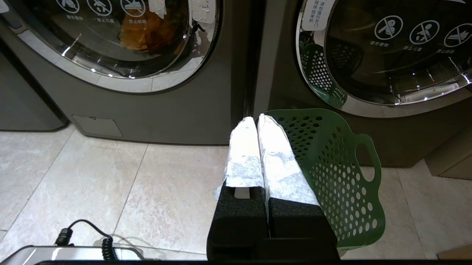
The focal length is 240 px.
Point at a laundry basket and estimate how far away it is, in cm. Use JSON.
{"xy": [325, 142], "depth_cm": 79.0}
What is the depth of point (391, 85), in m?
0.64
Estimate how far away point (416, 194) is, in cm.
91.9
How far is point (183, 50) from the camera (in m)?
0.64
